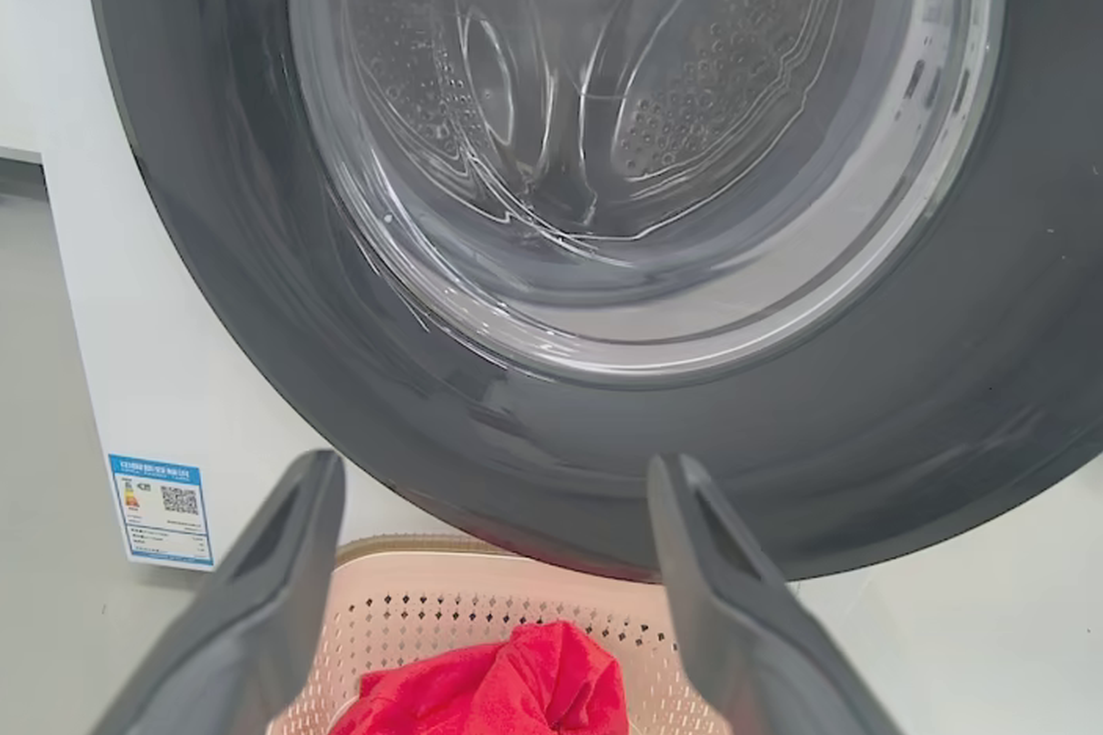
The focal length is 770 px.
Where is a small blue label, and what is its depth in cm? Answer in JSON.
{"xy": [157, 486], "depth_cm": 52.5}
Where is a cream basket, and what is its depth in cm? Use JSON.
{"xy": [429, 592], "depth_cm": 49.4}
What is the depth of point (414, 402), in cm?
39.1
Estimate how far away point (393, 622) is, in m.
0.490
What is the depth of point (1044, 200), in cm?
24.9
